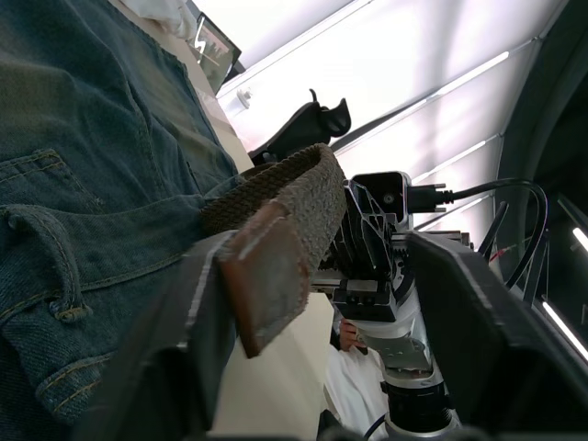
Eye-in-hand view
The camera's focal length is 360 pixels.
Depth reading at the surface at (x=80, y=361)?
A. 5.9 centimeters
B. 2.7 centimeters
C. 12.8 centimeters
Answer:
C
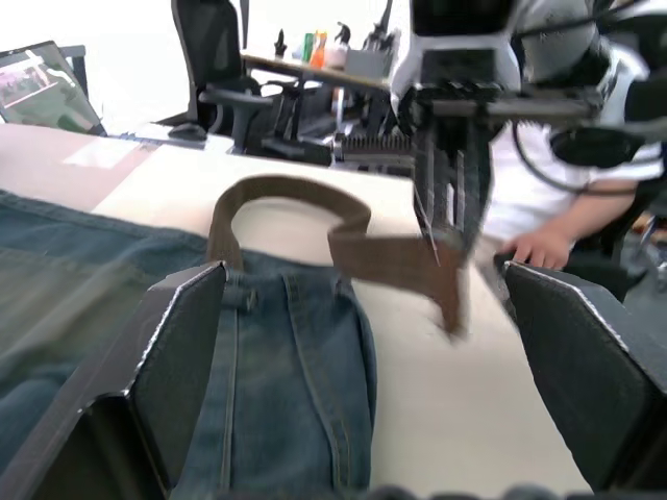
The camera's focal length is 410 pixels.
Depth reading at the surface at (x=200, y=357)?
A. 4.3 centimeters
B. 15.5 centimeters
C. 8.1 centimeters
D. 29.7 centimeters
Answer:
C
